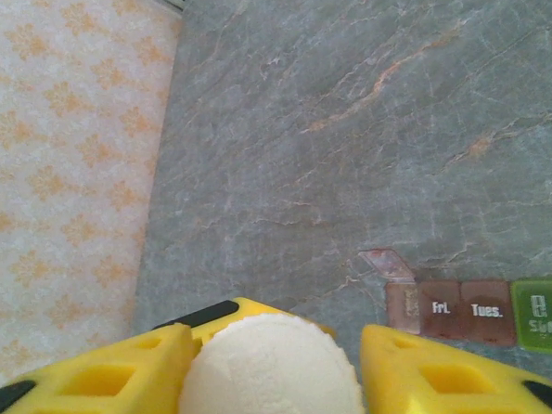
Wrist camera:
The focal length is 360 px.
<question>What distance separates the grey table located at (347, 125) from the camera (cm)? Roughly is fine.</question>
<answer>About 35 cm from the camera.</answer>
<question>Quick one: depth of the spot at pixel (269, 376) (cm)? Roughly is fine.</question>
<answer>The camera is 8 cm from the spot at pixel (269, 376).</answer>
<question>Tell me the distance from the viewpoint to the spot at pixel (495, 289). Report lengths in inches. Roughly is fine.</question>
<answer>About 9 in from the camera.</answer>
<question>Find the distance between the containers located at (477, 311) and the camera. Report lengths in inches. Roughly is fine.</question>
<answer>I'd estimate 9 in.</answer>
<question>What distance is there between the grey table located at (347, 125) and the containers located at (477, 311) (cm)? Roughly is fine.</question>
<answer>Looks like 20 cm.</answer>
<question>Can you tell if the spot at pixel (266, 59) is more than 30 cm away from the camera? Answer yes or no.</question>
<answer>yes</answer>
